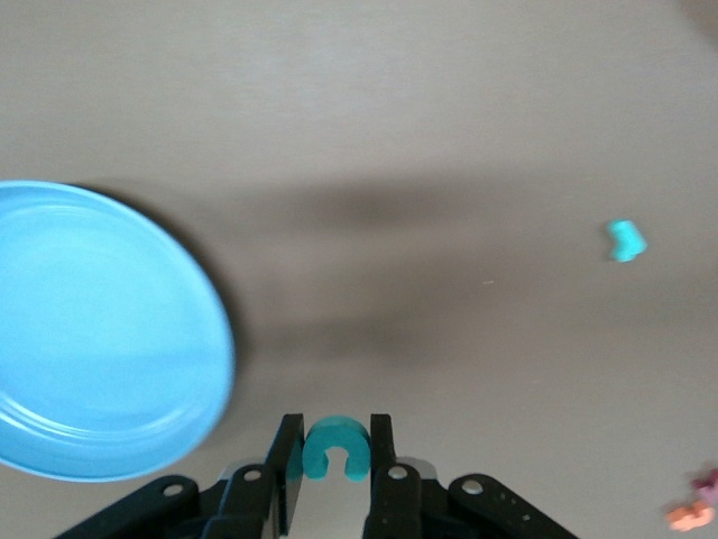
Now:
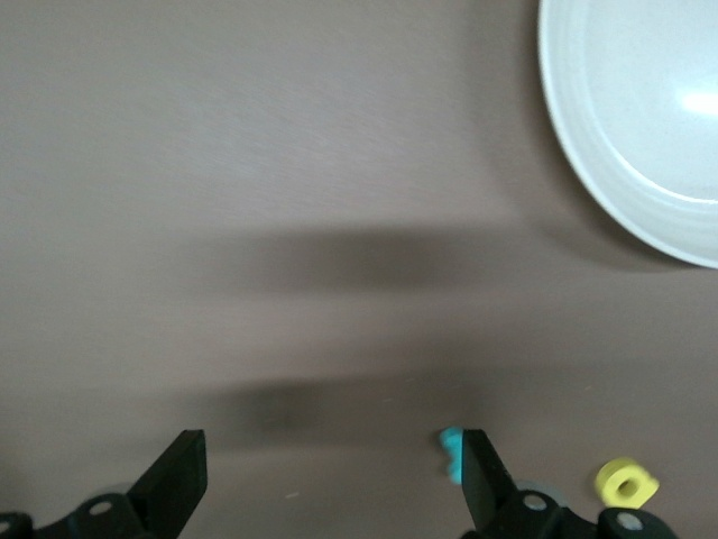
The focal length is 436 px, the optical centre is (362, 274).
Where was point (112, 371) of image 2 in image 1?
[345, 181]
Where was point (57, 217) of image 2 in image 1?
[303, 47]
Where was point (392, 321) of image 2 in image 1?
[571, 126]
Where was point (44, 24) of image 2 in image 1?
out of view
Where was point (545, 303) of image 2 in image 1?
[700, 103]
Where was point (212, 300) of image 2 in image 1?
[428, 114]
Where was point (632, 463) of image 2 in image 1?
out of view
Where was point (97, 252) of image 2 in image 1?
[335, 76]
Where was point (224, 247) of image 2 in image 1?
[439, 66]
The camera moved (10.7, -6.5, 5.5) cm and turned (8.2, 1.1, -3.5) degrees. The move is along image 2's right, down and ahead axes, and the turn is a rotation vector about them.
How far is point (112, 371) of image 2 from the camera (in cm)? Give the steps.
Match in image 1: (345, 181)
Lens distortion: small
Without the rotation = (345, 181) rotated by (-8.2, -1.1, 3.5) degrees = (341, 244)
Shift in x = 341 - 112 = 229 px
Pixels from centre = 341 - 362 = -21 px
Depth = (focal length · move right - pixels from centre · move ahead) / shift = (436 · 10.7 - (-21) · 5.5) / 229 = (4665.2 - (-115.5)) / 229 = 4780.7 / 229 = 20.9 cm
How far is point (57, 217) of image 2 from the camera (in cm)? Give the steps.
Match in image 1: (303, 47)
Lens distortion: small
Without the rotation = (303, 47) rotated by (-8.2, -1.1, 3.5) degrees = (310, 118)
Shift in x = 310 - 57 = 253 px
Pixels from centre = 310 - 362 = -52 px
Depth = (focal length · move right - pixels from centre · move ahead) / shift = (436 · 10.7 - (-52) · 5.5) / 253 = (4665.2 - (-286)) / 253 = 4951.2 / 253 = 19.6 cm
